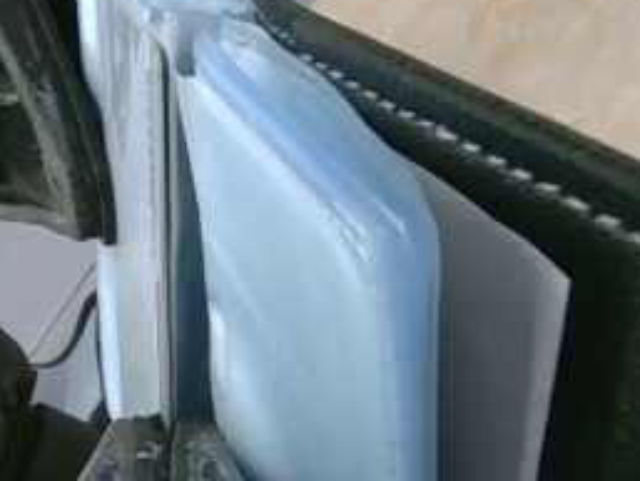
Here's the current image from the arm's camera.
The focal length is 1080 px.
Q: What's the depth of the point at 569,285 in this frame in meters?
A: 0.099
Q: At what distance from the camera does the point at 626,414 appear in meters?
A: 0.095
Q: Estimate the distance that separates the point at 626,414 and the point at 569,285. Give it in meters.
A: 0.012
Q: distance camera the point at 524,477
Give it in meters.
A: 0.101
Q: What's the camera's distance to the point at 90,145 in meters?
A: 0.172
